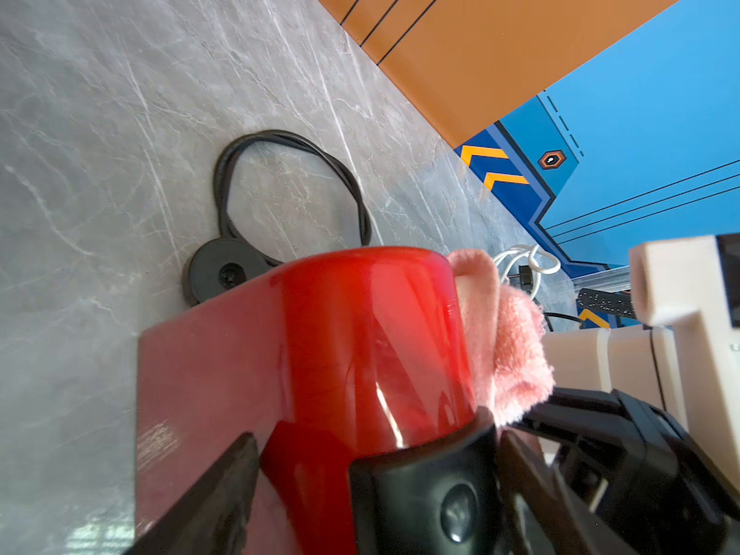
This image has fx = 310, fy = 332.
The straight-line distance between the surface at 392,154 and the surface at 91,224 is 0.331 metres.
The straight-line distance between the surface at 613,276 and the surface at 495,252 is 0.498 metres.
The straight-line distance between the surface at 557,80 and the surface at 557,40 is 0.055 metres.
In this photo, of the surface at 91,224 and the surface at 557,80, the more distant one is the surface at 557,80.
The range from the camera to the surface at 557,40 is 0.413 metres.
